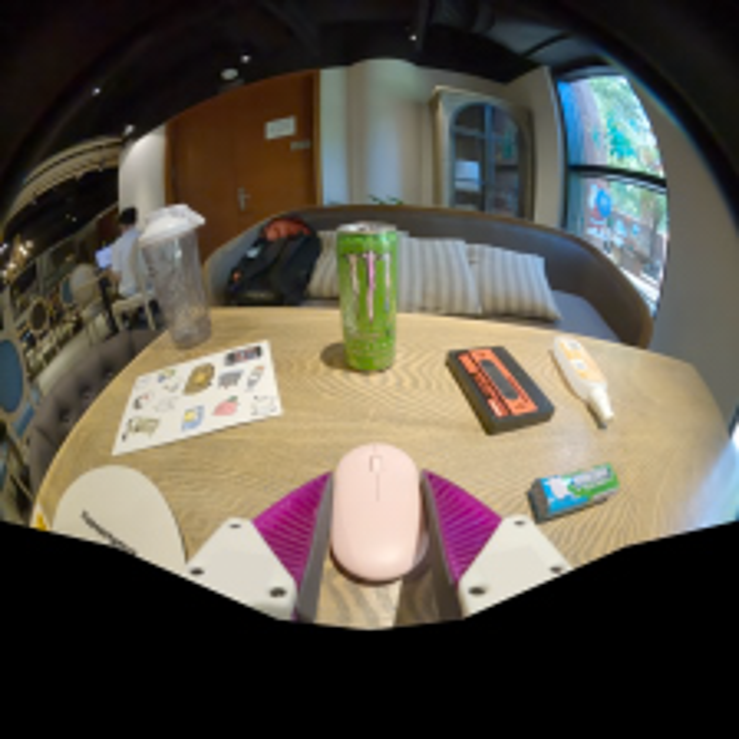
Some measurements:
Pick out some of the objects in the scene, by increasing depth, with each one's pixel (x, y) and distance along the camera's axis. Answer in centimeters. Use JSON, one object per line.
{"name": "blue green gum pack", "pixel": [559, 496], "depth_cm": 15.8}
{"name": "green beverage can", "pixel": [367, 249], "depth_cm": 23.7}
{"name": "white glue bottle", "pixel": [578, 367], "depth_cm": 28.3}
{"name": "clear plastic cup", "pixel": [169, 249], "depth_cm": 28.4}
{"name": "white sticker sheet", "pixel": [232, 387], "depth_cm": 29.7}
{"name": "striped pillow", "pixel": [509, 285], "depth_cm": 94.1}
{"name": "striped pillow", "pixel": [433, 275], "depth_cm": 99.2}
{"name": "gray sofa", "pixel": [592, 295], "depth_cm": 99.3}
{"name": "black backpack", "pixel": [278, 268], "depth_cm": 106.1}
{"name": "striped pillow", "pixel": [324, 282], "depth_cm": 111.3}

